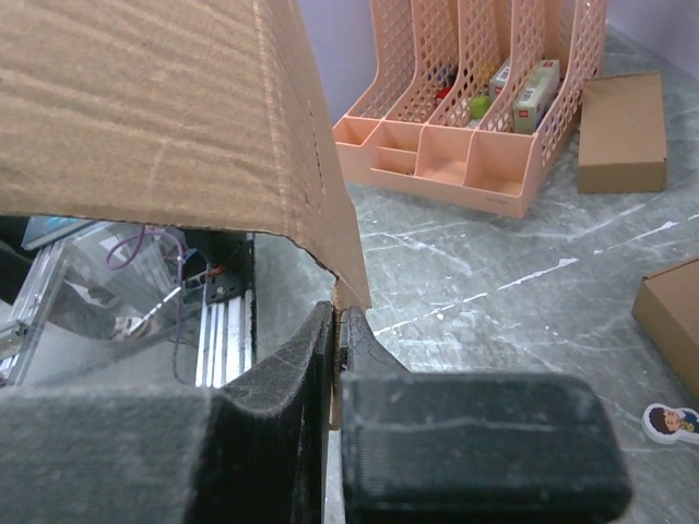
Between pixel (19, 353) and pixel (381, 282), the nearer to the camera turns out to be pixel (381, 282).
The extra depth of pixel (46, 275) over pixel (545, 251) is 16.0 inches.
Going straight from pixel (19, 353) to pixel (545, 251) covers 37.2 inches.
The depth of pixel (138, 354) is 34.7 inches.
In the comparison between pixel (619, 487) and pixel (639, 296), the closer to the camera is pixel (619, 487).
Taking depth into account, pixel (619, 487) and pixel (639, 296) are 18.5 inches apart.
